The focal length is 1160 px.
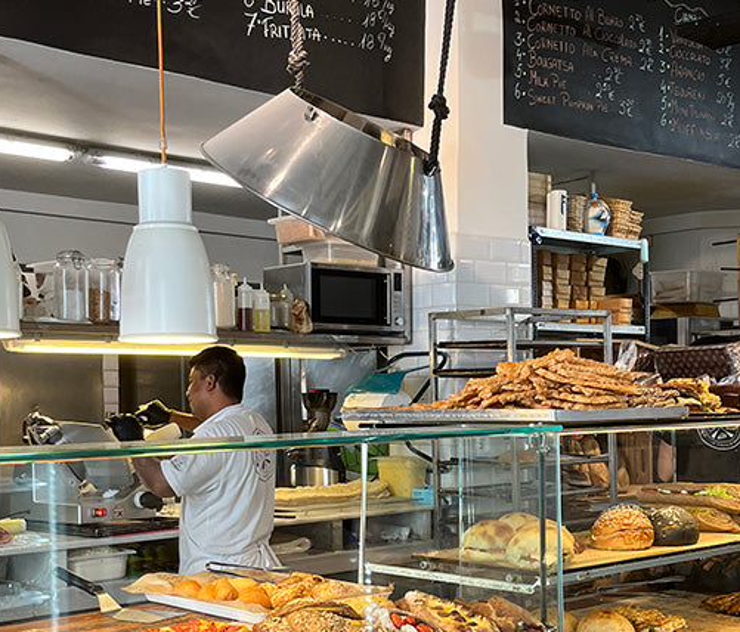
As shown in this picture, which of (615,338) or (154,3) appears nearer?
(154,3)

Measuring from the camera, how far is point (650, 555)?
325cm

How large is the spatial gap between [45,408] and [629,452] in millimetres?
3177

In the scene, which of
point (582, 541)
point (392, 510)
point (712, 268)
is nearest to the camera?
point (392, 510)

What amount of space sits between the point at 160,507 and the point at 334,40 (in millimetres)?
3449

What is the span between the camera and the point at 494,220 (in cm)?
557

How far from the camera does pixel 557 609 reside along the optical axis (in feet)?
8.90

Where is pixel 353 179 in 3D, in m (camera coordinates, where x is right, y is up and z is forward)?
(-0.04, 0.33, 2.77)

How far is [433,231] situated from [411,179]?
0.17 meters

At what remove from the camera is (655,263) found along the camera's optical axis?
31.5 ft

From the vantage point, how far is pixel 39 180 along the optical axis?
6890 millimetres

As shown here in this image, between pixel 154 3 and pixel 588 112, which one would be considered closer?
pixel 154 3

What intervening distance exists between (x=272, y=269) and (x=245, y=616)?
319 cm

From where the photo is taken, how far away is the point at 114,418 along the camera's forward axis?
202 inches

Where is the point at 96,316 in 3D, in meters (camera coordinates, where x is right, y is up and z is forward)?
(-1.09, 0.00, 4.69)

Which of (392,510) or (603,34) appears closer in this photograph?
(392,510)

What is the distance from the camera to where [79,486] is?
2086mm

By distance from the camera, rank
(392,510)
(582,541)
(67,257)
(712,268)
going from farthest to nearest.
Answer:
(712,268) > (67,257) > (582,541) > (392,510)

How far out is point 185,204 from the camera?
2.22m

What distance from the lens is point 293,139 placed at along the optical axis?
2728 mm

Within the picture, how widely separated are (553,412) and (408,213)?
63 cm

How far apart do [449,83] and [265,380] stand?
1.77 meters

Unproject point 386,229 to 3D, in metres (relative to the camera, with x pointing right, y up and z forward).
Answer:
(0.04, 0.21, 2.87)
